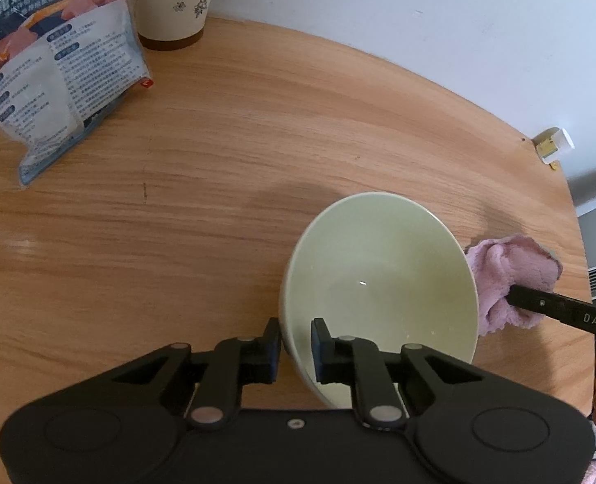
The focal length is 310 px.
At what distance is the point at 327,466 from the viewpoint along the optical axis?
43 millimetres

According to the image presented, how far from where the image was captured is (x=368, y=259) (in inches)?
7.21

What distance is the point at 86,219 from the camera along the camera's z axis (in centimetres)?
17.1

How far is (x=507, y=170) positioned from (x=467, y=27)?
207mm

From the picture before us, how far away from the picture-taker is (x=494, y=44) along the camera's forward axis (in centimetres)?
26.8

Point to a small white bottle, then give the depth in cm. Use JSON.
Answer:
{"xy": [551, 143], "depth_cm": 38.8}

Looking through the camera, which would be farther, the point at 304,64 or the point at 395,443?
the point at 304,64

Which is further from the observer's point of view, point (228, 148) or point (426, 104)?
point (426, 104)

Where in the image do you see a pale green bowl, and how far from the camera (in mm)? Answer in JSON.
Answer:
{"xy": [384, 281], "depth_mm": 186}

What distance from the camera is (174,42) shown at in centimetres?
22.8

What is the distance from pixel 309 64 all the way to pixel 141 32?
175mm

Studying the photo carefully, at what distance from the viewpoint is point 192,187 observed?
0.668ft

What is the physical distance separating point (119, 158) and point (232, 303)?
0.134 meters

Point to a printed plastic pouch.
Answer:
(51, 76)

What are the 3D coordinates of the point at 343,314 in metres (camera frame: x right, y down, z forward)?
(0.027, 0.043, 0.178)

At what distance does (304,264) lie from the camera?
0.513ft

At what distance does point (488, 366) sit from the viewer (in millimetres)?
240

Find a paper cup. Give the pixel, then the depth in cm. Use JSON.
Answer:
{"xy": [170, 6], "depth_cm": 18.6}

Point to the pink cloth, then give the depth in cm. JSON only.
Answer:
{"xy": [510, 272], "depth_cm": 24.3}

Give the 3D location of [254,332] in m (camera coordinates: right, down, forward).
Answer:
(-0.028, 0.057, 0.187)

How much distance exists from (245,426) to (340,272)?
5.19 inches

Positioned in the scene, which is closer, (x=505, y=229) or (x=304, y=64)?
(x=304, y=64)
